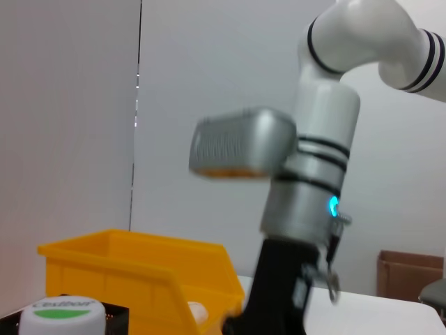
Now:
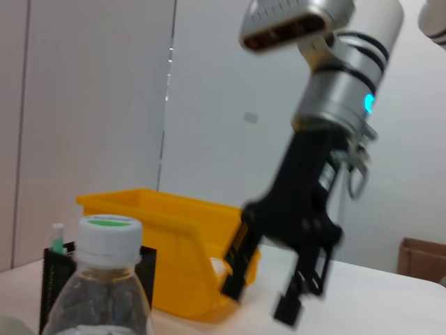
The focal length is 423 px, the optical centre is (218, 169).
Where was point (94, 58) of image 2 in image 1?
[53, 93]
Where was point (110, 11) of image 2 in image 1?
[68, 43]
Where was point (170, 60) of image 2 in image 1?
[137, 86]
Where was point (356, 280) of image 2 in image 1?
[344, 309]
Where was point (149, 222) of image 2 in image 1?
[120, 271]
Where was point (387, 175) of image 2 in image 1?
[359, 189]
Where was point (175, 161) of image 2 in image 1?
[146, 194]
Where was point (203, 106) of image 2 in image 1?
[173, 135]
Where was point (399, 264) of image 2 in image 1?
[378, 278]
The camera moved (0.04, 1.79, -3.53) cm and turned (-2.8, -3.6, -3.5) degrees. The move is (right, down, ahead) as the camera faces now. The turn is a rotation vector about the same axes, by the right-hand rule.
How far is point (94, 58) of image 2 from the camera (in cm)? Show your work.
Same point in image 1: (53, 93)
Lens distortion: small
Without the rotation = (53, 93) rotated by (2.8, 3.6, 3.5) degrees = (87, 64)
Parallax in x = 87 - 94 = -7 px, too small to triangulate
Depth ~ 70.0 cm
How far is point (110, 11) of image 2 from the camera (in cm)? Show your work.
Same point in image 1: (68, 43)
Lens distortion: small
Without the rotation = (68, 43) rotated by (2.8, 3.6, 3.5) degrees = (104, 15)
Parallax in x = 104 - 110 = -6 px, too small to triangulate
Depth ~ 72.2 cm
